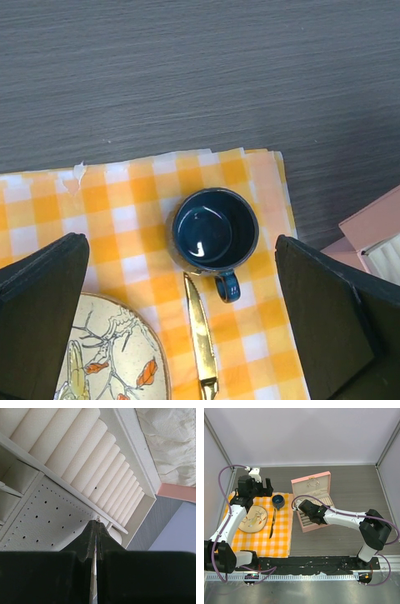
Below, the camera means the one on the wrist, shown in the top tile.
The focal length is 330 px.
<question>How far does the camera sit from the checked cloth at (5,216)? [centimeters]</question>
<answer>about 31.3 cm</answer>
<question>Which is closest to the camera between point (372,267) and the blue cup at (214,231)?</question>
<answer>point (372,267)</answer>
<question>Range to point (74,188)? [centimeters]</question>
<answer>about 32.9 cm</answer>
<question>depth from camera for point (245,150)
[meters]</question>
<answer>about 0.375 m</answer>
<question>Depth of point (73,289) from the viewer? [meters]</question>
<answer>about 0.128 m</answer>
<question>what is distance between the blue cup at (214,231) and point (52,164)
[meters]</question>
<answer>about 0.183 m</answer>
